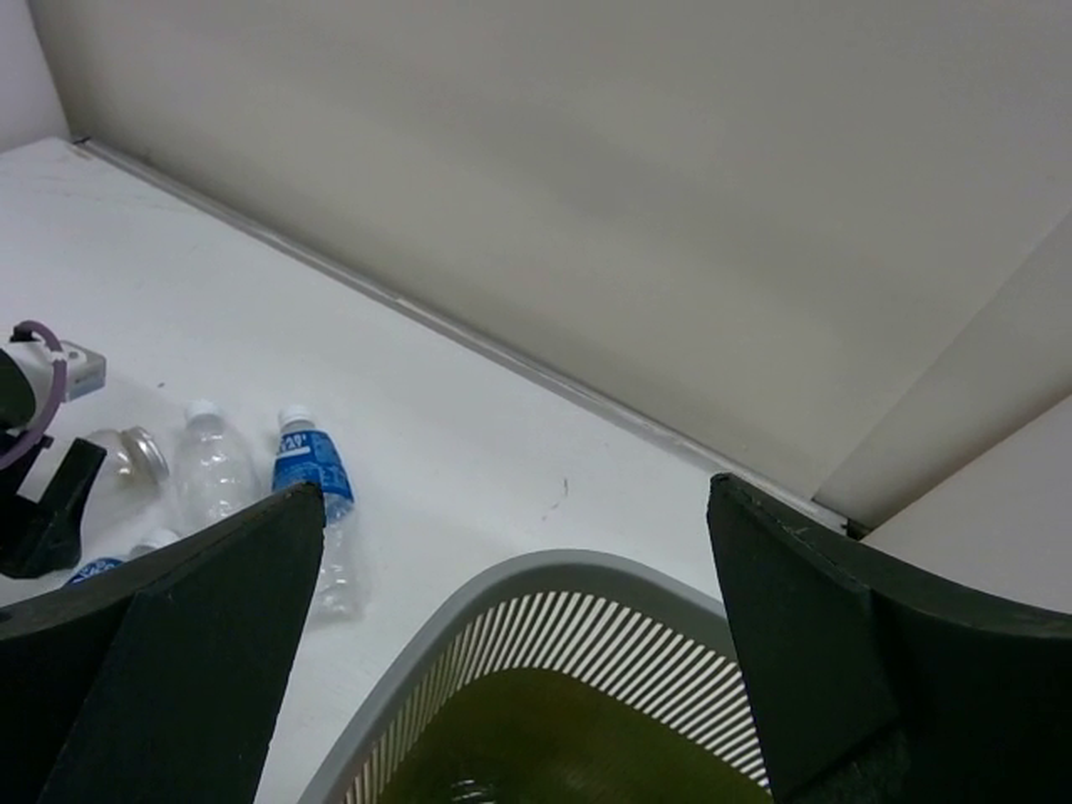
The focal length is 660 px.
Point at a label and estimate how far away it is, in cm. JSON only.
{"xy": [307, 456], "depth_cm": 57.8}
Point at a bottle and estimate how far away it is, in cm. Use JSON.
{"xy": [213, 473], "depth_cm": 60.8}
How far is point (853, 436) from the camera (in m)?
0.736
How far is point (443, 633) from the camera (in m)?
0.254
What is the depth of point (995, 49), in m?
0.494
